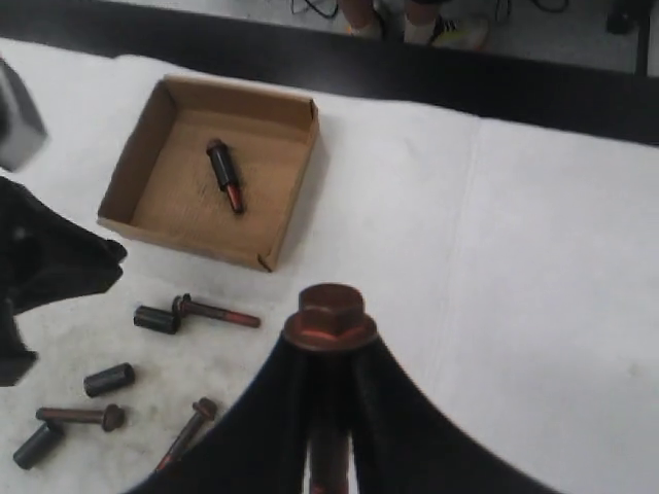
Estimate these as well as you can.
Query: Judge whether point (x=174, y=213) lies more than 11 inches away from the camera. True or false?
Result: True
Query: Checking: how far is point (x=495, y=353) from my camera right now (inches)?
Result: Approximately 15.3 inches
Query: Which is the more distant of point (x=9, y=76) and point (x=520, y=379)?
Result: Point (x=520, y=379)
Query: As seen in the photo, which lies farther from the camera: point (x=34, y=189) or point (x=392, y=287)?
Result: Point (x=34, y=189)
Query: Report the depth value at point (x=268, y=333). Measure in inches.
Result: Approximately 16.5 inches
